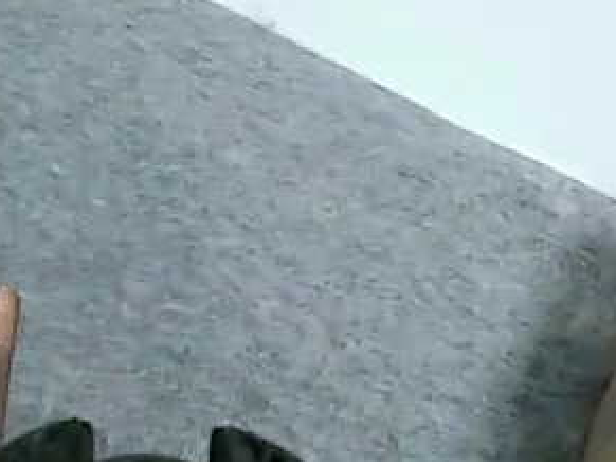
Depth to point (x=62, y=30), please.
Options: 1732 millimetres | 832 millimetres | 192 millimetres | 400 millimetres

400 millimetres

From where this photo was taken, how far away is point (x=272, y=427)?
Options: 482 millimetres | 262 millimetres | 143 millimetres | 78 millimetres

262 millimetres

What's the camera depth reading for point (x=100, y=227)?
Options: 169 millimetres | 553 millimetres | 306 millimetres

306 millimetres

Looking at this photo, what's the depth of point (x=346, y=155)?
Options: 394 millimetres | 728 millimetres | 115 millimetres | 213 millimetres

394 millimetres

